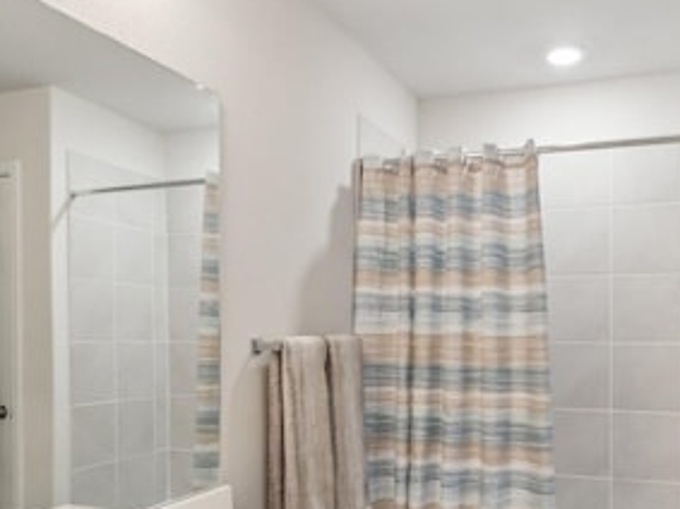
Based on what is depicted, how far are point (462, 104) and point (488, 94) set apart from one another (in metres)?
0.13

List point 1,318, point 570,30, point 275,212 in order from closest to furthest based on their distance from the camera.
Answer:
point 1,318 → point 275,212 → point 570,30

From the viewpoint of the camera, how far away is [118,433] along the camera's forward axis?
5.02 feet

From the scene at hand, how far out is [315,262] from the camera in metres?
2.39

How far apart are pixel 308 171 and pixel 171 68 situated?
2.26ft

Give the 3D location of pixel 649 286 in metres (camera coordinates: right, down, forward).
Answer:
(1.34, 0.14, 2.89)

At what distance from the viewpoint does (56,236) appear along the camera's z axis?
143cm

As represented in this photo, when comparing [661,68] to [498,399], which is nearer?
[498,399]

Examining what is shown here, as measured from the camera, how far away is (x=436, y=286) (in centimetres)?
247

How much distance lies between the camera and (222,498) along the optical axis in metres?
1.77

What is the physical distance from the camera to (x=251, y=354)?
1.97 metres

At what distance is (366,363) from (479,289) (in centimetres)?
49

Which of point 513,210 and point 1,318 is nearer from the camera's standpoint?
point 1,318

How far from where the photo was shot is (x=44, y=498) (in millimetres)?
1334

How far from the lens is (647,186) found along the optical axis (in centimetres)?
294

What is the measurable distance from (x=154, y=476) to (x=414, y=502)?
112 cm

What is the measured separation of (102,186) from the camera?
1566mm

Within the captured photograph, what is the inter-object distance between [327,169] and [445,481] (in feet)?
3.86

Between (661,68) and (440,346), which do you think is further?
(661,68)

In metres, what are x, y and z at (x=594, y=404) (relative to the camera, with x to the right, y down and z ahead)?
(1.13, 0.67, 2.92)

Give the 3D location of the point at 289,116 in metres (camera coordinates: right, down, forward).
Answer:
(-0.15, -0.42, 2.27)

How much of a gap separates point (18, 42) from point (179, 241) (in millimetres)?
532

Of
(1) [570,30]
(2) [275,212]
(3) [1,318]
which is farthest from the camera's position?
(1) [570,30]
